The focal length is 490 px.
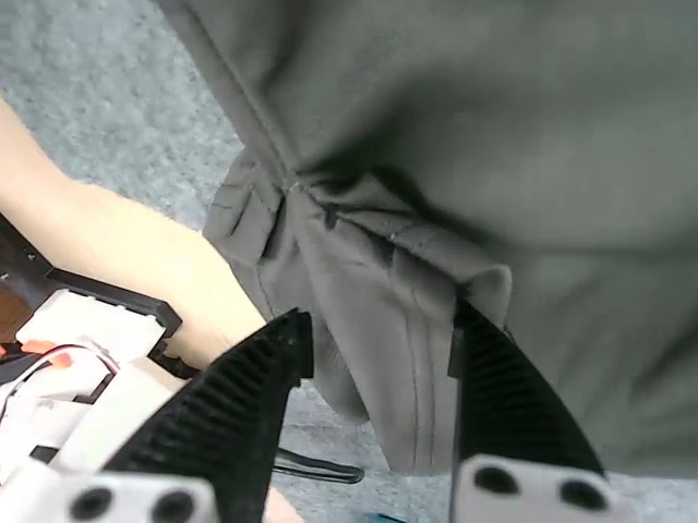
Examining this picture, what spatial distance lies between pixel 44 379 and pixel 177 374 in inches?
2.46

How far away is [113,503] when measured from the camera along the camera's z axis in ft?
0.238

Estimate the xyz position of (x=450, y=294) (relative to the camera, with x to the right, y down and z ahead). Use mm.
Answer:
(28, 10, 126)

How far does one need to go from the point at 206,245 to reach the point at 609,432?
145 millimetres

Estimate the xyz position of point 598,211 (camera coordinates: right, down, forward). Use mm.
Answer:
(61, -10, 119)

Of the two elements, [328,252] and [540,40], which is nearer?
[540,40]

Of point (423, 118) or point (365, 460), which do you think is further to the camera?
point (365, 460)

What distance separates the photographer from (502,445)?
0.270 ft

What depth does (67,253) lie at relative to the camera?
208mm

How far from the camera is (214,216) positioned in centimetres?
15.7

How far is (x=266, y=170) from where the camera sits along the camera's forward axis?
13.4cm

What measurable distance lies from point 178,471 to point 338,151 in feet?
0.261

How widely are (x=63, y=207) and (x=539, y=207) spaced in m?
0.167

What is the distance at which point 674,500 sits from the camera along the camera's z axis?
0.195 metres

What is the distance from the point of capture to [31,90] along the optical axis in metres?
0.154

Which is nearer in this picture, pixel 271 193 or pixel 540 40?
pixel 540 40

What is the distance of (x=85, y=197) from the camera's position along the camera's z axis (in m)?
0.181

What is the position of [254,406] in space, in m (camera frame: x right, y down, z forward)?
(-0.017, 0.030, 0.097)

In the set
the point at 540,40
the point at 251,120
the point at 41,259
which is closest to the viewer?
the point at 540,40

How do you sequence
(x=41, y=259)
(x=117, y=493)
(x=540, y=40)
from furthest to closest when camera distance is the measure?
(x=41, y=259)
(x=540, y=40)
(x=117, y=493)

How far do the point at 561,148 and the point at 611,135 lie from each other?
0.40 inches

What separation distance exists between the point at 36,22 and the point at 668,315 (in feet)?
0.614

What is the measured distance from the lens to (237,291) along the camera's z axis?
191 millimetres
